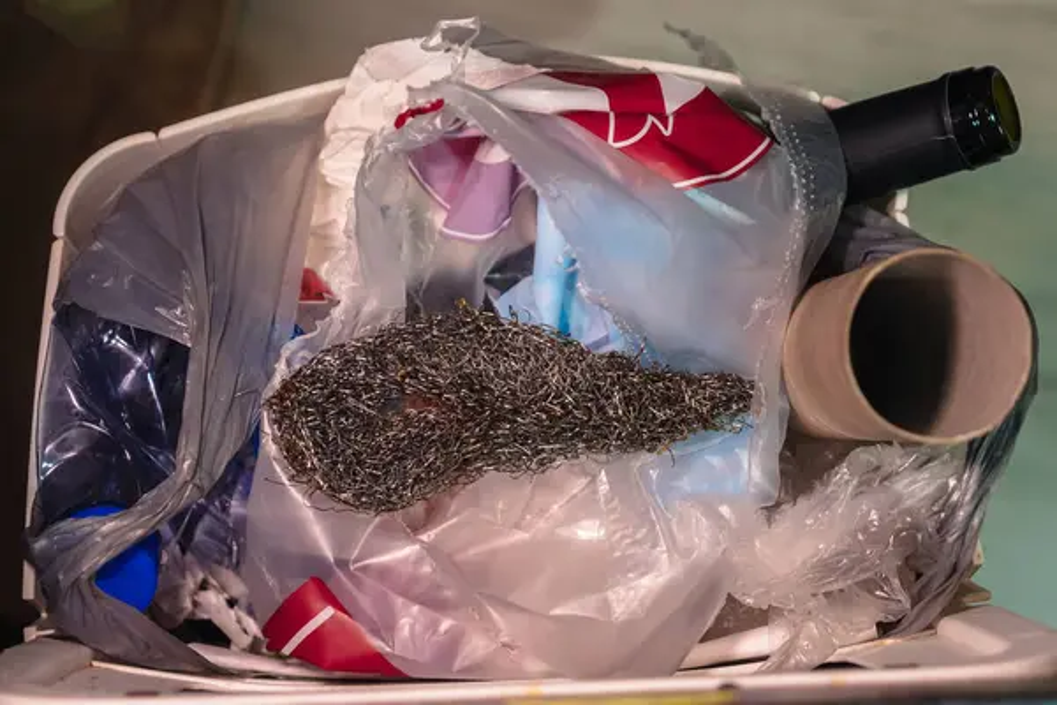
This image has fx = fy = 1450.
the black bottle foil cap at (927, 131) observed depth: 39.1 centimeters.
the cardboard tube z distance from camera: 39.4 centimeters.
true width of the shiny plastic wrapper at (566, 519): 17.6 centimeters.
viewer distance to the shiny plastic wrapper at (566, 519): 40.1 centimeters.
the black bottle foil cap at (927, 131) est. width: 2.5 centimeters.
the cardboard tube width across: 4.9 centimeters.
